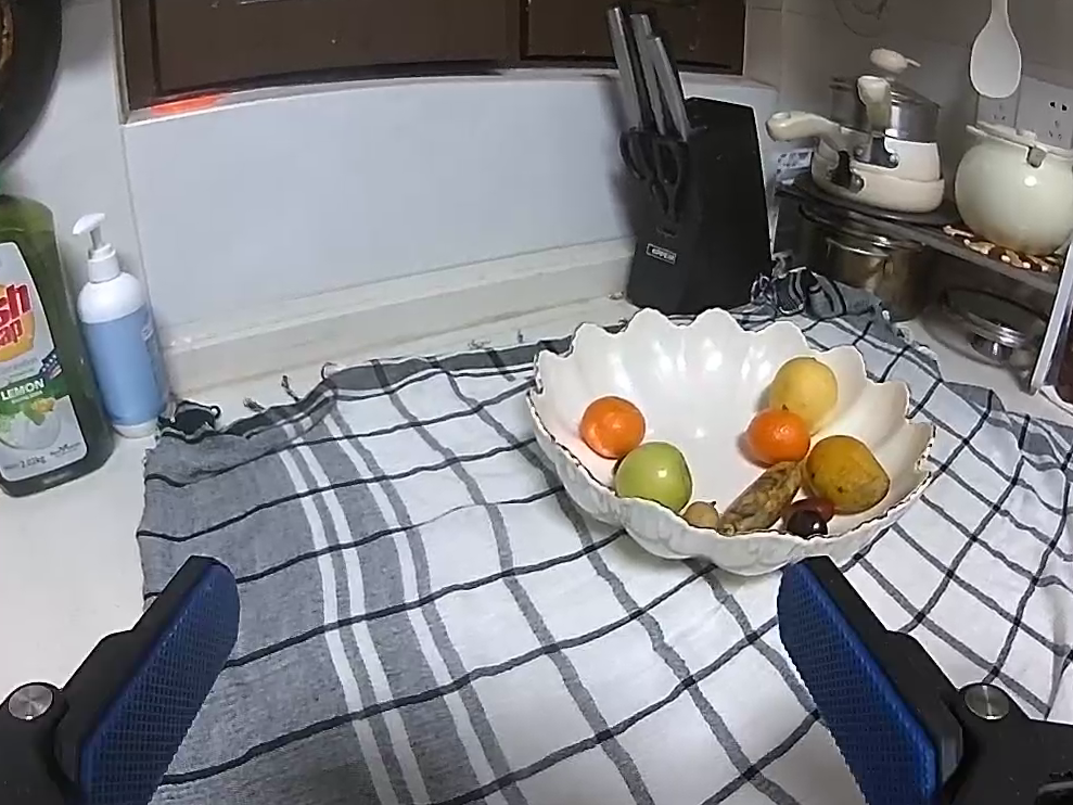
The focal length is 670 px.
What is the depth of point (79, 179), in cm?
45.3
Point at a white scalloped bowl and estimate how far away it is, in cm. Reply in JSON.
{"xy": [699, 382], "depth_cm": 53.9}
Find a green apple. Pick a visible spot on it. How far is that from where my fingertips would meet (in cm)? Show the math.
Where the fingertips would meet: at (506, 547), depth ≈ 13.1 cm
Green apple: at (656, 475), depth ≈ 39.6 cm
Ahead = object depth - fingertip depth = 39.6 - 13.1 = 26.5 cm
Right of the fingertips ≈ 9.1 cm
Down from the fingertips ≈ 2.8 cm
Total distance = √(ahead² + right² + down²) = √(26.5² + 9.1² + 2.8²) = 28.2 cm
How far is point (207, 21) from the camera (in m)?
0.498
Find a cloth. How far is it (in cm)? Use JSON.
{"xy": [506, 774], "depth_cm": 26.7}
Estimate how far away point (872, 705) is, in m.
0.072
